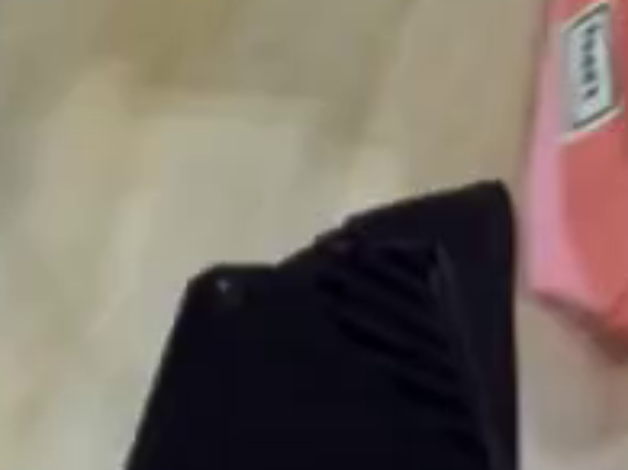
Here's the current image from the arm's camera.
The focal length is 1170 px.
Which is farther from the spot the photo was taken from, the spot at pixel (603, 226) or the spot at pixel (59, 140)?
The spot at pixel (59, 140).
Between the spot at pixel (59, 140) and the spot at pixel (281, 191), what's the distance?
~6.2 centimeters.
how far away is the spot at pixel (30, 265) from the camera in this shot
~31.9 centimeters.
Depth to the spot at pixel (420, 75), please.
~34.5 centimeters.
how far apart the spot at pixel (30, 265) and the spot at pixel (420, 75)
~11.9 centimeters.
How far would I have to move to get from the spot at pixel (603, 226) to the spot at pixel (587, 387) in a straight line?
~4.9 centimeters.
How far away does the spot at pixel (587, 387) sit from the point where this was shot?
~30.5 centimeters.
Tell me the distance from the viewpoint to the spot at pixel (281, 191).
~32.8 centimeters.
